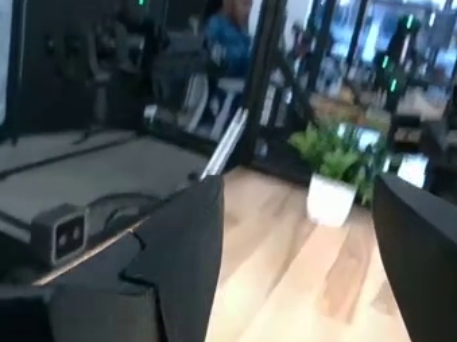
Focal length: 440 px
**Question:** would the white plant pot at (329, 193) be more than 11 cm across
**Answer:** No

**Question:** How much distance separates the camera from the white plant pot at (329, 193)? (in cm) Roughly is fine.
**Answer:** 65

